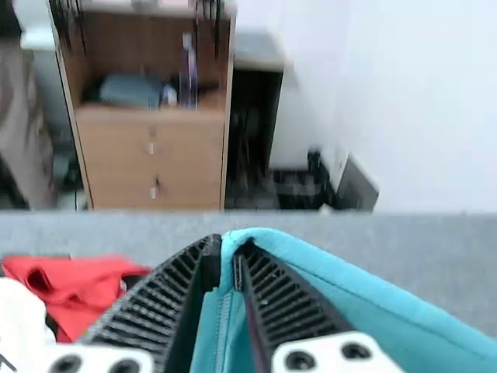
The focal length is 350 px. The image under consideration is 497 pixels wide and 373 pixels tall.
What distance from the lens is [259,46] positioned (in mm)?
1560

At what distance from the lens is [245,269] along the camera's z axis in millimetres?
109

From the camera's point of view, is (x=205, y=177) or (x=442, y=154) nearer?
(x=442, y=154)

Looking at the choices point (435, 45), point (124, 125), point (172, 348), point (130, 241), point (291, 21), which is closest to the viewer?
point (172, 348)

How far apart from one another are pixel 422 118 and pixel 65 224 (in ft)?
3.347

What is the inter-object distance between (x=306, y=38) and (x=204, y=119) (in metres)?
0.719

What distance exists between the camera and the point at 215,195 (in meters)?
1.468

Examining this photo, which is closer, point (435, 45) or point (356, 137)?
point (435, 45)

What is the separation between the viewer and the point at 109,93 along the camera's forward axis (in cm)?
128.9

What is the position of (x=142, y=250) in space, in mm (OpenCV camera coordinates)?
(-167, 121, 625)

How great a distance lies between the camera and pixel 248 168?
2.013 meters

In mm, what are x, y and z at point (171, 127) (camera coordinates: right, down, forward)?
(-247, -199, 1304)

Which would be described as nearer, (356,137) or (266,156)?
(356,137)

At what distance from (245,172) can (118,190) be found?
777 mm

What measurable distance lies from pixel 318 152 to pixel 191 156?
2.711 feet

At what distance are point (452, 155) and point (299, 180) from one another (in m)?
0.993

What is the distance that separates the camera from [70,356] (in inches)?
2.80

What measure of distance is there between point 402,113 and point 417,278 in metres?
0.790

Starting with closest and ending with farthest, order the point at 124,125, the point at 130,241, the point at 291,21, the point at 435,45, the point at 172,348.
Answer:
1. the point at 172,348
2. the point at 130,241
3. the point at 435,45
4. the point at 124,125
5. the point at 291,21

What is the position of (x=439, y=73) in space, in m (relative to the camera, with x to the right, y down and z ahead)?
(0.565, -0.303, 0.994)

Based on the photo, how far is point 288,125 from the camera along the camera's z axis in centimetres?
185.0

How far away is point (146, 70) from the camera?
1.383 m

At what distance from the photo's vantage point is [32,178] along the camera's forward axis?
1474mm
